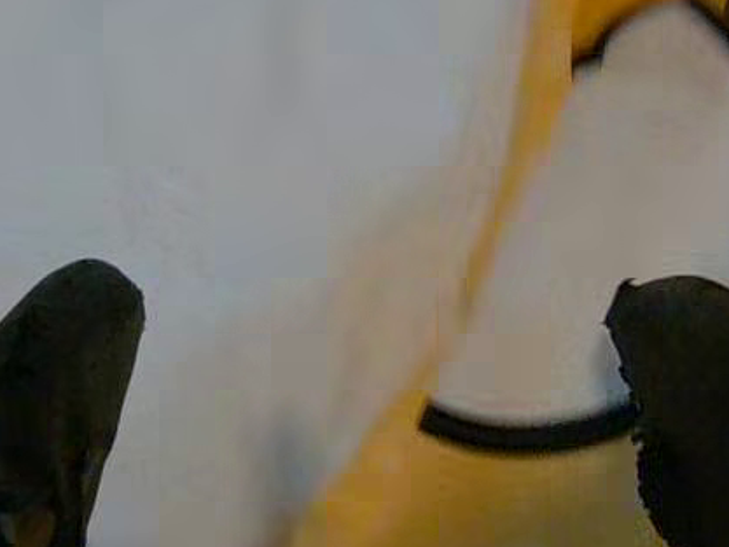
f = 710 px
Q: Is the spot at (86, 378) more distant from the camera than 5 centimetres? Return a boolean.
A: true
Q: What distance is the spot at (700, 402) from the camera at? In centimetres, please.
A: 8.4 centimetres
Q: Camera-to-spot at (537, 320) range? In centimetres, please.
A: 14.3 centimetres
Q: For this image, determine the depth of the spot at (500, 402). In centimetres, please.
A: 13.8 centimetres
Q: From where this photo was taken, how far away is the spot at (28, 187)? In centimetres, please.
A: 20.8 centimetres
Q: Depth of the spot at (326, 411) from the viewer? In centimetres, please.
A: 19.0 centimetres
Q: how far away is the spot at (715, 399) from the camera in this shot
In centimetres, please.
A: 8.1 centimetres
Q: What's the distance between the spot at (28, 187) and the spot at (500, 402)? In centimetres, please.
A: 15.5 centimetres
